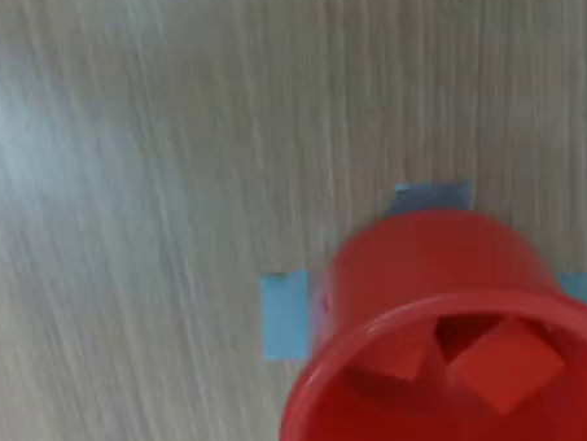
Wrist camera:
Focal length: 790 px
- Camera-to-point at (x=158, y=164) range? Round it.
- 25 cm
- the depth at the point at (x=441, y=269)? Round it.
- 20 cm
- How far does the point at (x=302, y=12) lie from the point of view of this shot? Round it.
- 23 cm
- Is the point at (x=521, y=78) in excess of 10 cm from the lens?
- yep
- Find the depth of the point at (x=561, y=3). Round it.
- 23 cm
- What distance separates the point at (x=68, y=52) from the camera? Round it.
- 23 cm
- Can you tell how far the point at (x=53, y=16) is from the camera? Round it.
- 23 cm
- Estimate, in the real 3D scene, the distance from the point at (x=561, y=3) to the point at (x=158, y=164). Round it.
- 13 cm
